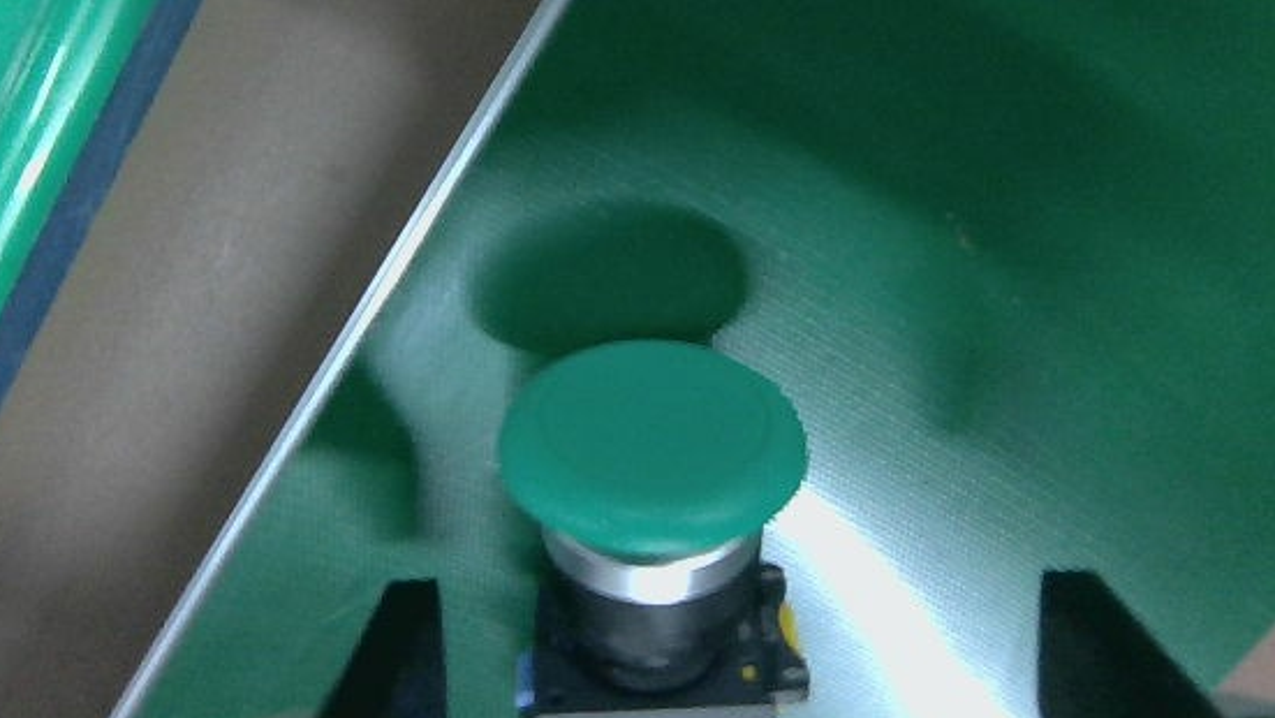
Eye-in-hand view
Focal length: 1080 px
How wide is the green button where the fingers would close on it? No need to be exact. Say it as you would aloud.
Four centimetres.
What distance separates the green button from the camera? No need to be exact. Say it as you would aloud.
Thirteen centimetres.
